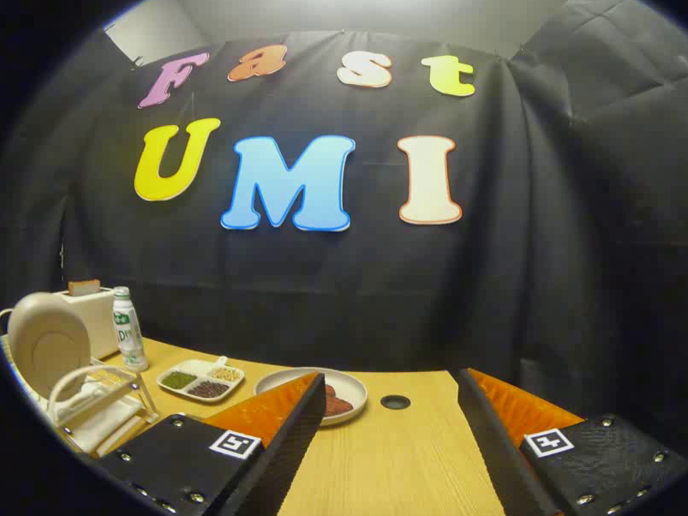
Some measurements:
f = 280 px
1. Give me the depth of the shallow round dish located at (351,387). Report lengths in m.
About 0.463 m from the camera.
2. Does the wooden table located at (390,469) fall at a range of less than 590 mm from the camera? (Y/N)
Y
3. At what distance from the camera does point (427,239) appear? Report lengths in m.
0.670 m, roughly.
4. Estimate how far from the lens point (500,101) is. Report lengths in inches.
I'd say 26.3 in.
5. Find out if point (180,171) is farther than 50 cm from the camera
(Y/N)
Y
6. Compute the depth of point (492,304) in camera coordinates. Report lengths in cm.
62.6 cm or so.
